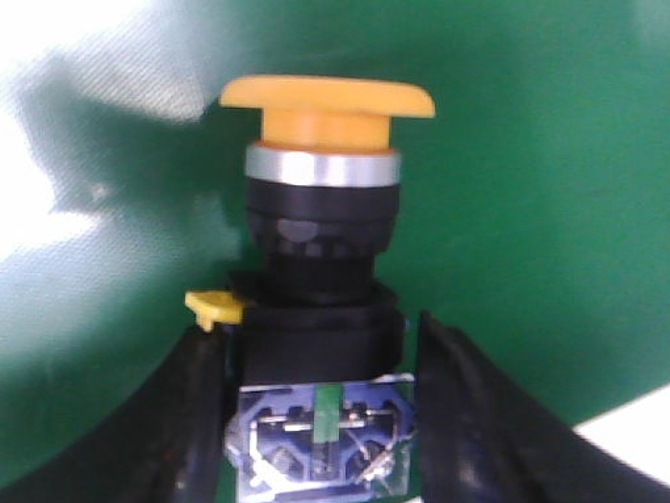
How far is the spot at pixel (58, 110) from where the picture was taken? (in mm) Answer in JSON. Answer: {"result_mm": 116}
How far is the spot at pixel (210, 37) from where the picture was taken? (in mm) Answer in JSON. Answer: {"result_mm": 122}
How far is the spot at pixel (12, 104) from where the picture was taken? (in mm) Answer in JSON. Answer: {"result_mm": 114}
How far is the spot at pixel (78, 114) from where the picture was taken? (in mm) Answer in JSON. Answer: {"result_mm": 118}
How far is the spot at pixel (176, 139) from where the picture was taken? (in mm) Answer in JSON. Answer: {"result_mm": 124}
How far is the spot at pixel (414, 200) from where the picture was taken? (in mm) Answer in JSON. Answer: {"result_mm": 149}
